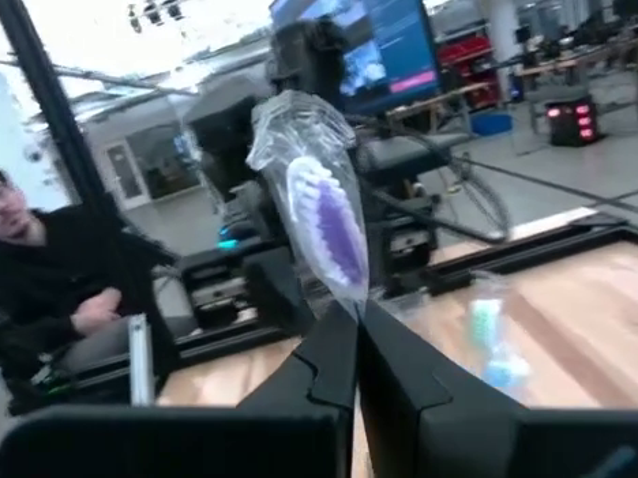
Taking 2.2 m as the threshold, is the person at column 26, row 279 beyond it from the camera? No.
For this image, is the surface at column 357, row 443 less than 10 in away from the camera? No.
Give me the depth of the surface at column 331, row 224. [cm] 10.8
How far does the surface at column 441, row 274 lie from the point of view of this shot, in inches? 28.2
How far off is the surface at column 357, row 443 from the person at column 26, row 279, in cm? 131.4
